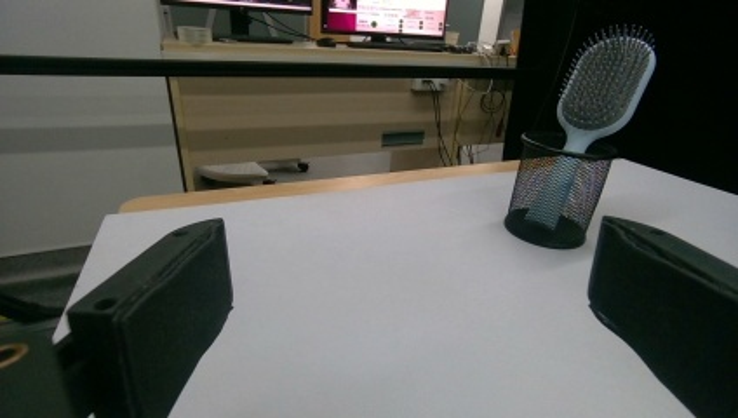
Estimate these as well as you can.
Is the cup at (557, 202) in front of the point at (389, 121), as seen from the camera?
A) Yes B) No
A
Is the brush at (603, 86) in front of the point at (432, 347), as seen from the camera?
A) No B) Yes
A
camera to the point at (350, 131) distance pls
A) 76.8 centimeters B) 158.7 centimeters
B
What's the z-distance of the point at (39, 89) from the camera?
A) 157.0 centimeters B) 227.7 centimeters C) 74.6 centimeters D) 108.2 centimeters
D
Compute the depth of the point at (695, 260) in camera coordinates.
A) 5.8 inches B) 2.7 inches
B
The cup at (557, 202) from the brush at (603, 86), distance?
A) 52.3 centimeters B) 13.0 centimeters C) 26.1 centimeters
B
